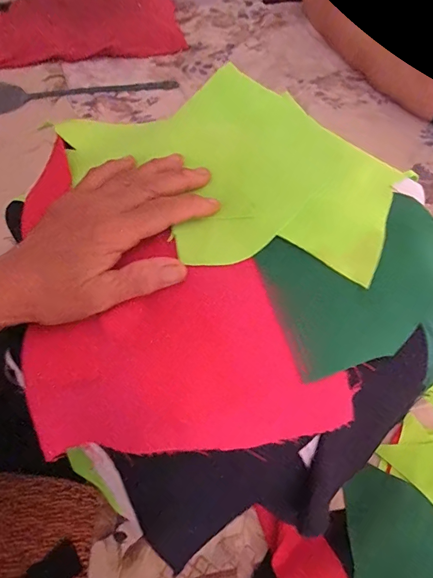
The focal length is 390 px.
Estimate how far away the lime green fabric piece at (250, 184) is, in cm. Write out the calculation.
Endpoints: (113, 124), (365, 287)
Actual span ≈ 24.3 cm
Span in the image = √((365 - 113)² + (287 - 124)²) = 300 px
Distance from the camera = focal length · actual span / span in the image = 390 · 24.3 / 300 = 31.6 cm
